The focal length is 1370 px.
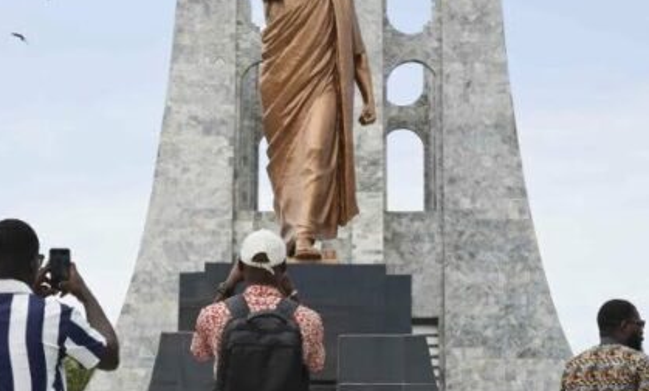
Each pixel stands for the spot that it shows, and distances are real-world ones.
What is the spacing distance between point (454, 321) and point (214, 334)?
24863 millimetres

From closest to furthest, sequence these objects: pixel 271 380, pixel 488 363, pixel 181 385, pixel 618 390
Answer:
pixel 271 380, pixel 618 390, pixel 181 385, pixel 488 363

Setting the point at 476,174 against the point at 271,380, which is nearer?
the point at 271,380

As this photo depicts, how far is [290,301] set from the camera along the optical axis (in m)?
4.94

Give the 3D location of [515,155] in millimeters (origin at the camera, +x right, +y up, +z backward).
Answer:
(4193, 873, -30162)

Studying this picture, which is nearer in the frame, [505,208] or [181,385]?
[181,385]

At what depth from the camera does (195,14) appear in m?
31.1

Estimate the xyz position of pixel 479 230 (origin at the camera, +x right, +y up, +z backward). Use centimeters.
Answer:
(338, -76, -2986)

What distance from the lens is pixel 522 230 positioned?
98.0 ft

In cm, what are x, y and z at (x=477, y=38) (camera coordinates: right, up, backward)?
(340, 349, -3054)

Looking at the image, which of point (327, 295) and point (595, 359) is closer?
point (595, 359)

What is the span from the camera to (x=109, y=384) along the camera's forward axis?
2974 cm

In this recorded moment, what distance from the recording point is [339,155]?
10284 mm

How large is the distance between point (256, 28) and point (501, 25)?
18.0 feet

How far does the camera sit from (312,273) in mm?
9425

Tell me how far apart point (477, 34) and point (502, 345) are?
22.6 feet

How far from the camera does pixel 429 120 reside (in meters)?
31.1

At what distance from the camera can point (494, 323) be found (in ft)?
96.7

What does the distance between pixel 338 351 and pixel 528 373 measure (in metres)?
20.7

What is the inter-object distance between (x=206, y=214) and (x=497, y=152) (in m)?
6.51

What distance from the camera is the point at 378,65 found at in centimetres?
3042

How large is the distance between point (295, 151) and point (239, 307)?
535 cm

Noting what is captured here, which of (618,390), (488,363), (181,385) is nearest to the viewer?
(618,390)
